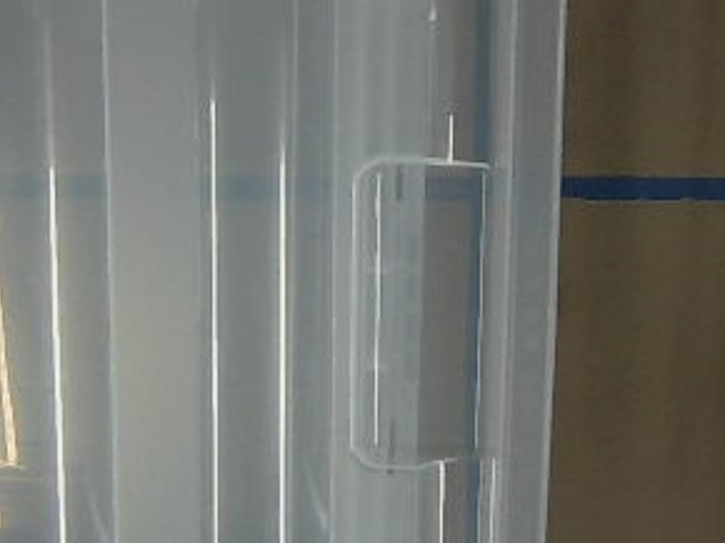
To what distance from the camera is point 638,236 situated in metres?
0.485

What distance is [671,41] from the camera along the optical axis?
47.1 cm

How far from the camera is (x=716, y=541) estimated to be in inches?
20.00

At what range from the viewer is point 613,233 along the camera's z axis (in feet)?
1.593

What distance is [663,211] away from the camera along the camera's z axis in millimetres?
483

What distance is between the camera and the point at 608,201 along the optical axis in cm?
48.3

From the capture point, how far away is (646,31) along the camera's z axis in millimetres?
471

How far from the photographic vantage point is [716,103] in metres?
0.475
